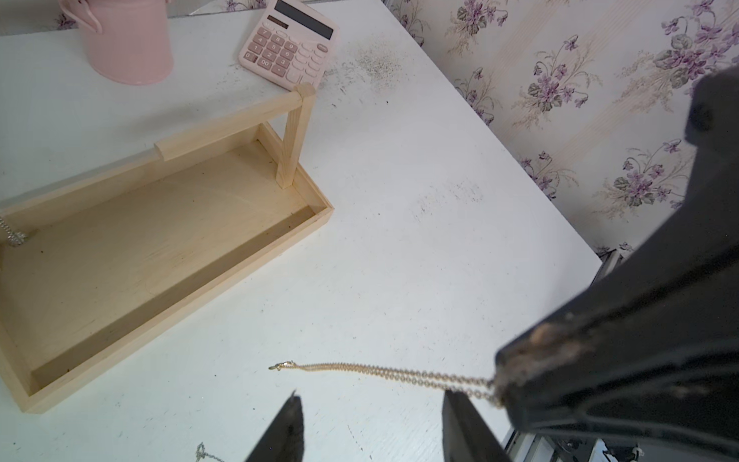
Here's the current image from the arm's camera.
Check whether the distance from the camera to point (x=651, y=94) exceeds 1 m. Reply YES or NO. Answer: NO
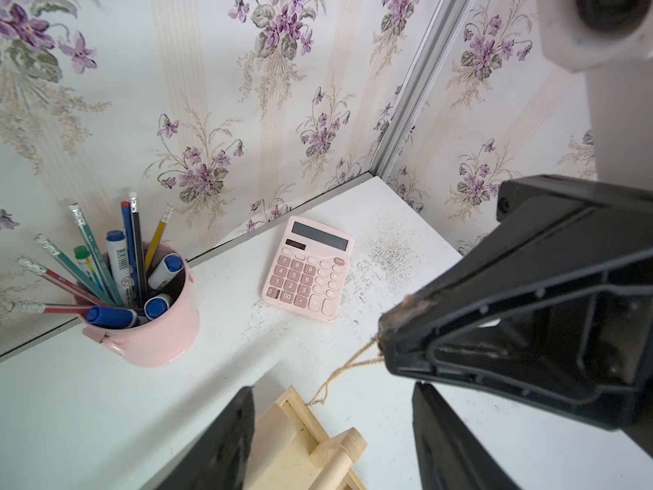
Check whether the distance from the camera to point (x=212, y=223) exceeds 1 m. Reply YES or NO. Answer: NO
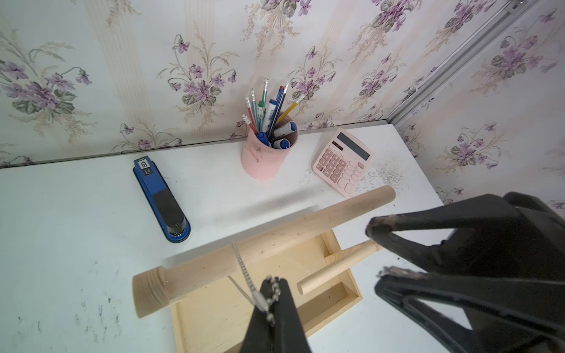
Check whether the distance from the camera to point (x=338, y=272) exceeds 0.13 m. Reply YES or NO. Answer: YES
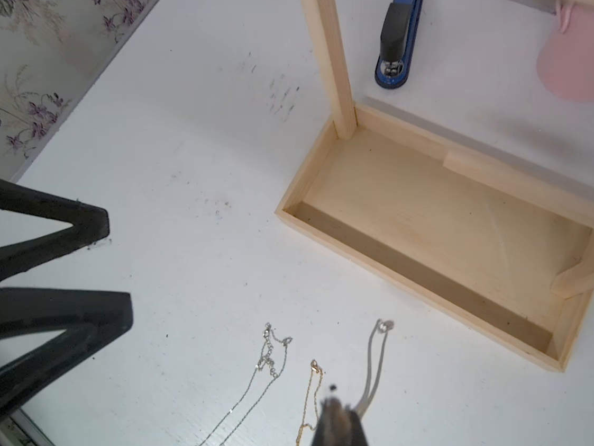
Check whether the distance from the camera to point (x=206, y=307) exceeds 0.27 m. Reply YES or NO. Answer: YES
